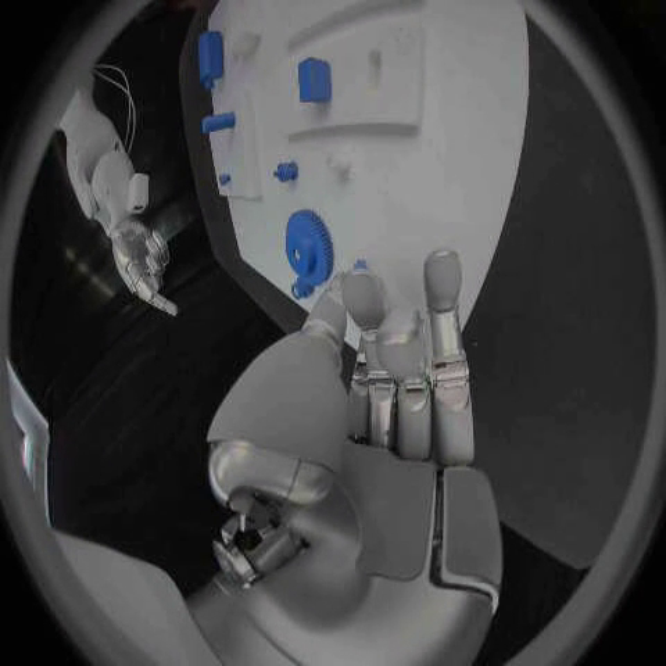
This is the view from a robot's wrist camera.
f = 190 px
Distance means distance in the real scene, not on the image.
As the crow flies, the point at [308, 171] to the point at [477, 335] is 17.2 centimetres.
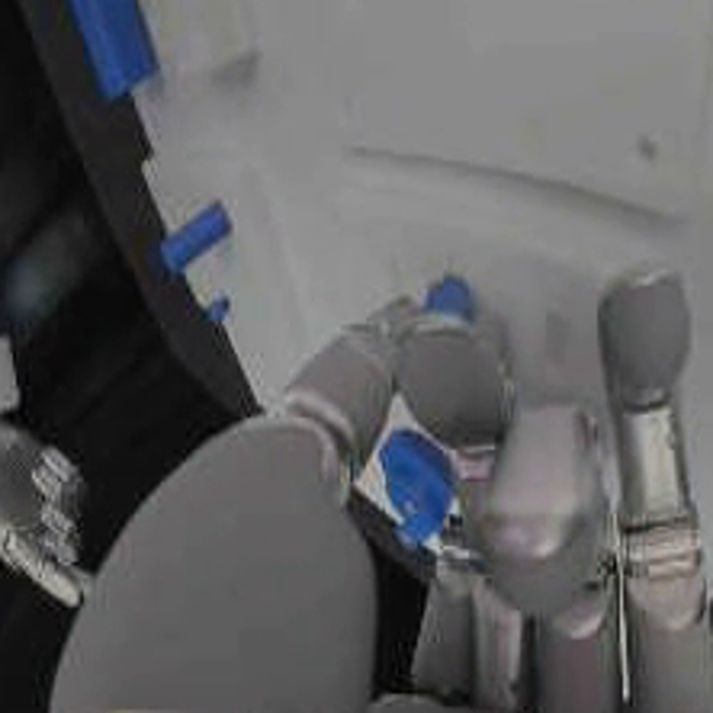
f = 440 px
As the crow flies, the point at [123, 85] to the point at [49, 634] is 102.4 centimetres.
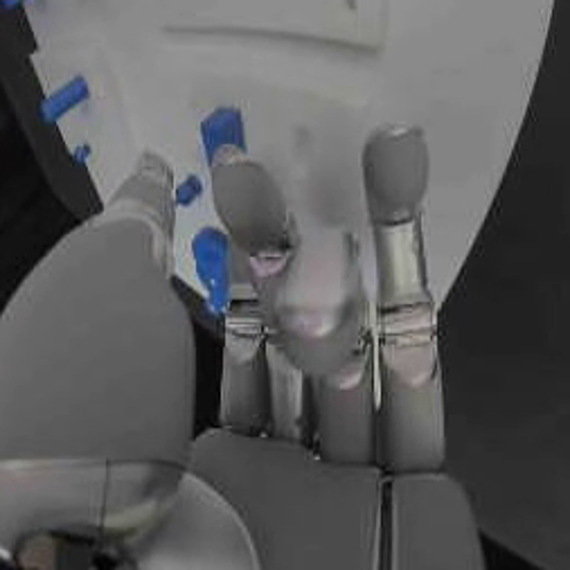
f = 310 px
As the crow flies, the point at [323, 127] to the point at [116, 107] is 14.5 centimetres.
